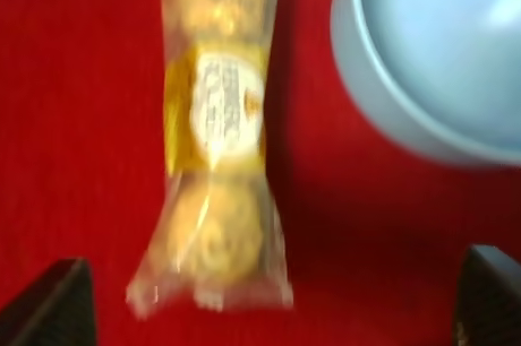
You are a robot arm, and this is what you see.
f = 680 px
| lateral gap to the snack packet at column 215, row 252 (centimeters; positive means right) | -2 |
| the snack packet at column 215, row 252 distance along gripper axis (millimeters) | 84 |
